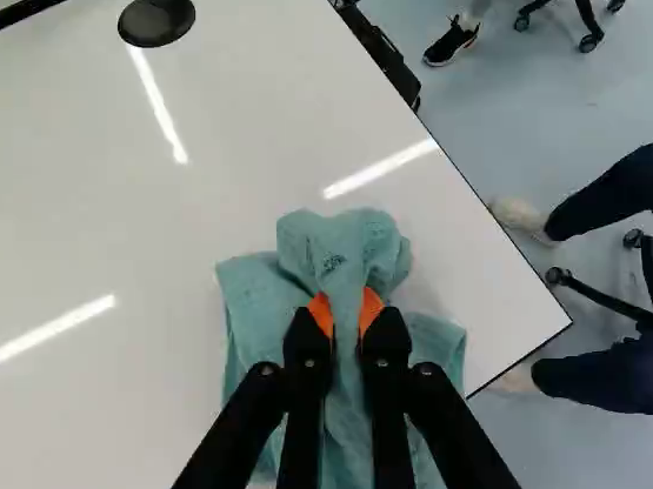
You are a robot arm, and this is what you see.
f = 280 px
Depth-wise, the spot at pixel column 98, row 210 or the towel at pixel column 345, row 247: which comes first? That's the towel at pixel column 345, row 247.
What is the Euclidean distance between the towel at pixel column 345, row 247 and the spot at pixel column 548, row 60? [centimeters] ~185.0 centimeters
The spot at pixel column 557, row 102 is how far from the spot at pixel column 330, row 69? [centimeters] I get 151.3 centimeters.
